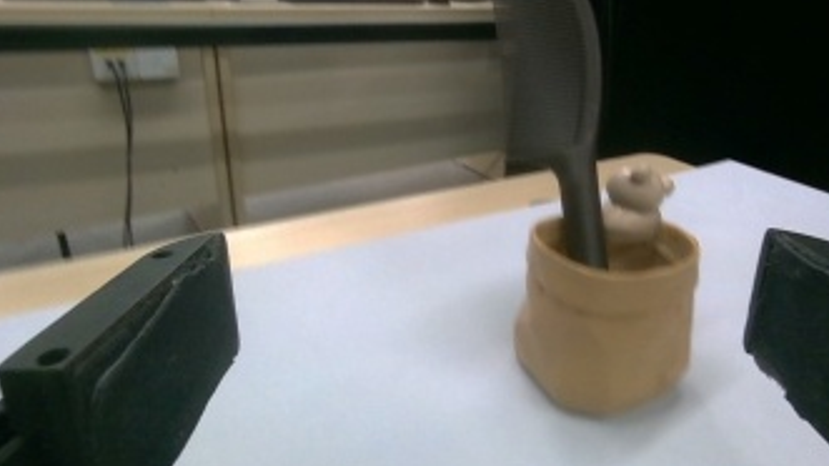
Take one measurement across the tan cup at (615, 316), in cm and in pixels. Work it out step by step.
Physical size: about 7.6 cm
Edges: (523, 307), (690, 325)
Size in the image = sqrt((690 - 523)^2 + (325 - 307)^2) = 168 px
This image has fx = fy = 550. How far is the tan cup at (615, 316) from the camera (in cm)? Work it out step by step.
Distance = focal length * physical size / size in the image = 550 * 7.6 / 168 = 24.9 cm
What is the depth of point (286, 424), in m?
0.239
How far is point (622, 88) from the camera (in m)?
1.283
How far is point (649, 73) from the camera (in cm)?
119.3
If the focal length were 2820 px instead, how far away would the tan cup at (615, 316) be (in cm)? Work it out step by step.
Distance = focal length * physical size / size in the image = 2820 * 7.6 / 168 = 127.6 cm
